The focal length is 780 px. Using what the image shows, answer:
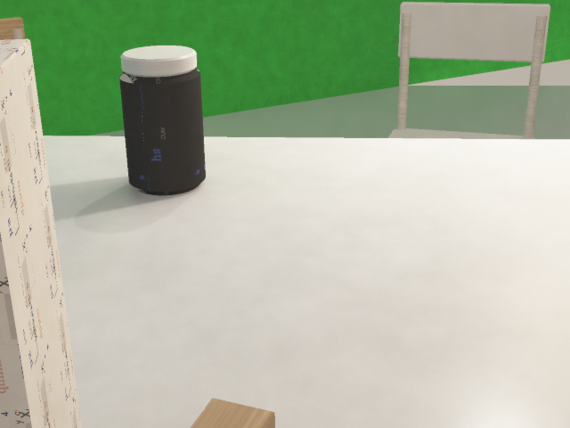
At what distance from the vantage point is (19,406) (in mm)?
273

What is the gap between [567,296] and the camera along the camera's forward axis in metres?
0.51

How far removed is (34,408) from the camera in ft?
0.93

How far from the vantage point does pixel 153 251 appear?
58.1 cm

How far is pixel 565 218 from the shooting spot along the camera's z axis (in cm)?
63.3

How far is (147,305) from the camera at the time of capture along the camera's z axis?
505 mm

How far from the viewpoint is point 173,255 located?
57.4cm

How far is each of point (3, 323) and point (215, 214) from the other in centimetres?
39.0

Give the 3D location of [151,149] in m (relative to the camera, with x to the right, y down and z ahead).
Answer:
(-0.114, -0.055, 0.665)

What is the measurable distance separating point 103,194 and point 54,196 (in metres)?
0.04

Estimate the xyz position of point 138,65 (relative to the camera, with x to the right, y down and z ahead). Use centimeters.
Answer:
(-12.1, -12.3, 64.2)

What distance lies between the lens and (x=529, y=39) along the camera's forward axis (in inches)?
90.11

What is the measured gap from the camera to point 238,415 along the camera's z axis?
1.156 feet

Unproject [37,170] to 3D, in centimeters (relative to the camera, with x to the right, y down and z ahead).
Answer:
(-10.1, -1.8, 31.5)
